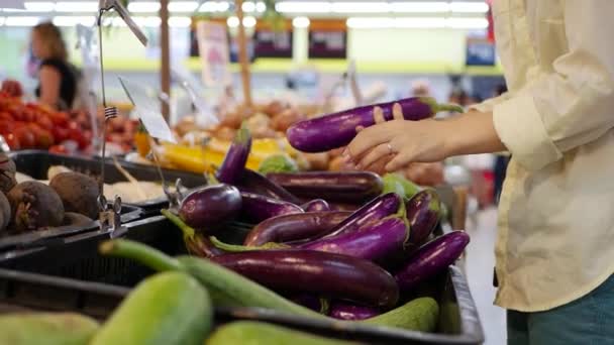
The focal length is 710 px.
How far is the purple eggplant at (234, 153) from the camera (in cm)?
189.7
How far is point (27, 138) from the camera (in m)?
2.945
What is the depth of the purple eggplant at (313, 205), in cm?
163.3
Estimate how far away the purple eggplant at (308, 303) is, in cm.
117.8
